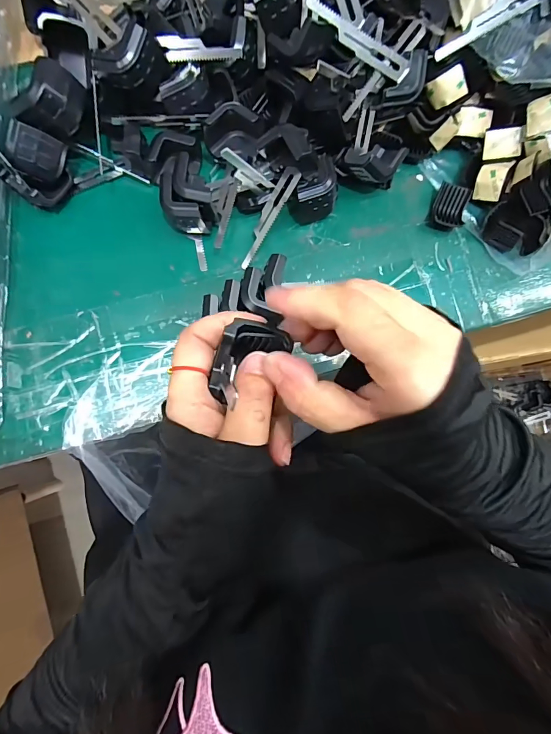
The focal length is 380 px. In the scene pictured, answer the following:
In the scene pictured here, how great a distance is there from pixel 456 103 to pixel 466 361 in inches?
9.73

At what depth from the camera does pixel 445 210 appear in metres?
0.322

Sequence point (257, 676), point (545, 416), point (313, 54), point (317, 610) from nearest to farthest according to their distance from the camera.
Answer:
point (257, 676), point (317, 610), point (313, 54), point (545, 416)

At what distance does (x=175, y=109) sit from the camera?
283 mm

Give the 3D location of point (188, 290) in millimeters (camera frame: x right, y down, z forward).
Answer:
(-70, -62, 304)

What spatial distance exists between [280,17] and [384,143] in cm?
11.7

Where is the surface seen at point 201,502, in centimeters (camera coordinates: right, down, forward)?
(-3.3, 5.9, 16.6)

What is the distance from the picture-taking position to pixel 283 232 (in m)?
0.317

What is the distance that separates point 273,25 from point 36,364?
0.305 metres

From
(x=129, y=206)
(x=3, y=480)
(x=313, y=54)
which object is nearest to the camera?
(x=313, y=54)

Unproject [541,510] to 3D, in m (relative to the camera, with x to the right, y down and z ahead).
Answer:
(0.138, 0.074, 0.196)

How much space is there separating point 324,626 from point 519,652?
91 millimetres

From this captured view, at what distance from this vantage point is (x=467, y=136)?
31.7 cm

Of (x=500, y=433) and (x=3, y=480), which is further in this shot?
(x=3, y=480)

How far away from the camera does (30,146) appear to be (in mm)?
262

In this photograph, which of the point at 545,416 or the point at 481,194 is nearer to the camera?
the point at 481,194

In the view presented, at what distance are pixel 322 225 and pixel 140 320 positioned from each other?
16.9 cm

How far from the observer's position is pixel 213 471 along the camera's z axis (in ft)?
0.548

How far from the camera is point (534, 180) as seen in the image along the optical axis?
11.30 inches

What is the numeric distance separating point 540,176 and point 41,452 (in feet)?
1.399

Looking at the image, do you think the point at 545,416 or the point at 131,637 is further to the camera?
the point at 545,416

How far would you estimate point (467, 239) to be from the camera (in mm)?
326

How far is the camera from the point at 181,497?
0.547 ft
